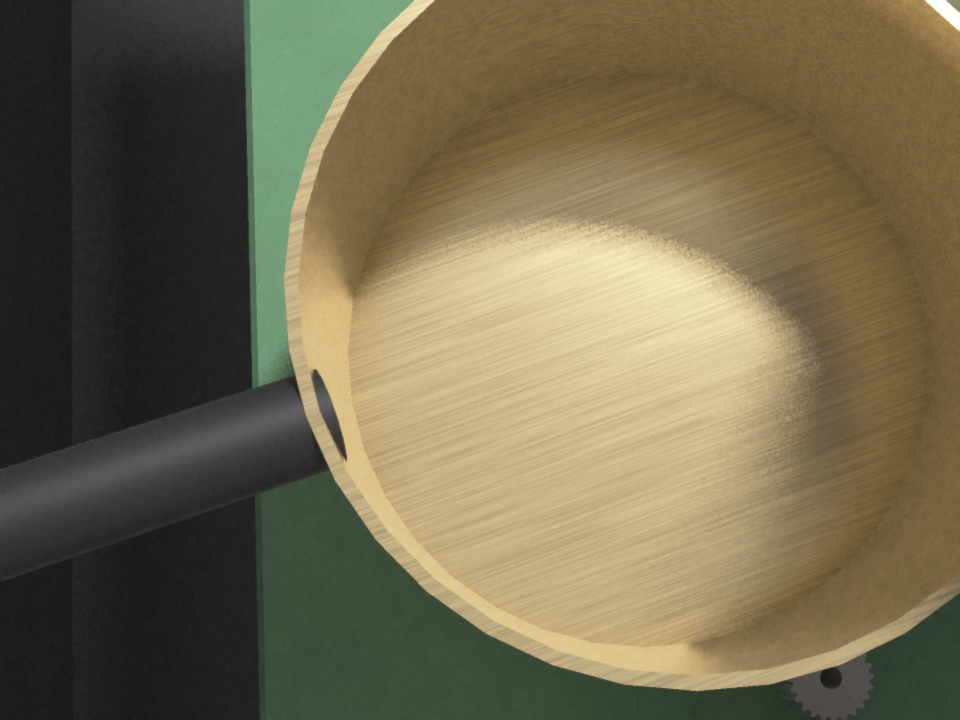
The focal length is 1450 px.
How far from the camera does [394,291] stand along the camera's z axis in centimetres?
39.8

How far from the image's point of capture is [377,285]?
1.307 feet

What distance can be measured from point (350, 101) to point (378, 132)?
0.034m

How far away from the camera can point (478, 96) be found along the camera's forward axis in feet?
1.279

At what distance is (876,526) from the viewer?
15.28 inches

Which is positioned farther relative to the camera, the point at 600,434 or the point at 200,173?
the point at 200,173

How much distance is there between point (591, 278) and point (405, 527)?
85 millimetres

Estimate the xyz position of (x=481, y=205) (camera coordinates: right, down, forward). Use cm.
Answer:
(0.0, -4.3, 40.2)

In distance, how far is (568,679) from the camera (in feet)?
1.265

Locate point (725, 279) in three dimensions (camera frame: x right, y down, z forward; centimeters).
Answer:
(6.8, -2.2, 39.9)

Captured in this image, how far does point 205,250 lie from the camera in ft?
3.500

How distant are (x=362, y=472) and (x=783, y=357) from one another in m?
0.125

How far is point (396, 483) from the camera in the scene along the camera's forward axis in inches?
15.34

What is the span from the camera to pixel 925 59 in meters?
0.334

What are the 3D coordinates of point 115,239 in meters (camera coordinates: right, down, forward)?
(-0.269, -0.089, 1.068)

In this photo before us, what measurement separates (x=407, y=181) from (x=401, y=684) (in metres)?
0.137

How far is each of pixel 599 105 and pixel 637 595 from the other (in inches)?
5.35

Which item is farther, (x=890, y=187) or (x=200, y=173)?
(x=200, y=173)

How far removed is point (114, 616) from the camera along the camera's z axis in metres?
1.024
